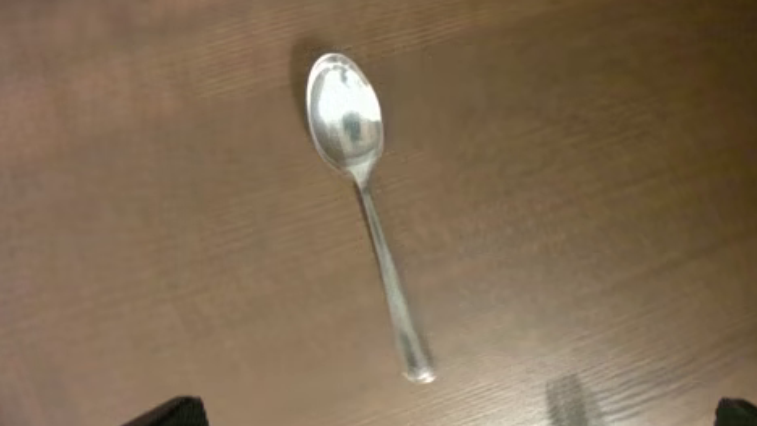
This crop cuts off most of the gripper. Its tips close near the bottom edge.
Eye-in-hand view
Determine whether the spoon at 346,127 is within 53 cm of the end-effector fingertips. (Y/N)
Y
